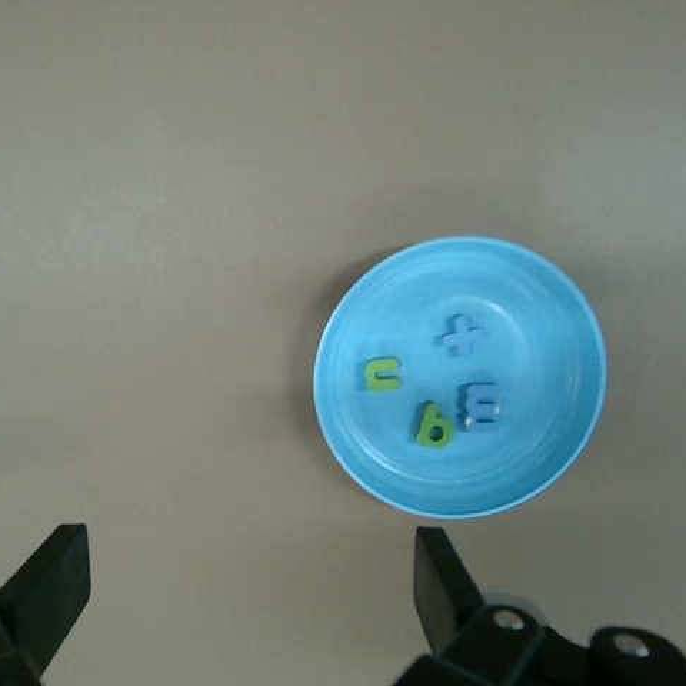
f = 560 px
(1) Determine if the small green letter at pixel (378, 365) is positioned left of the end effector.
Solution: No
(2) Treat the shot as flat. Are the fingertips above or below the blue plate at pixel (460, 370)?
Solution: Below
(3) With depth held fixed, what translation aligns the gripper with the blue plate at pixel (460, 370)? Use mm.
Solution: right: 137 / up: 26
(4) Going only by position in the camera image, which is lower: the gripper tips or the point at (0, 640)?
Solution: The point at (0, 640)
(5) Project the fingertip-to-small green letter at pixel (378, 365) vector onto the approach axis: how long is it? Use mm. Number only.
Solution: 234
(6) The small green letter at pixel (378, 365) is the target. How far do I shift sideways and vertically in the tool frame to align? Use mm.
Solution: right: 75 / up: 30
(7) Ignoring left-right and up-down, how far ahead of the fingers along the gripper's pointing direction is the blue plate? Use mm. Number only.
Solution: 241
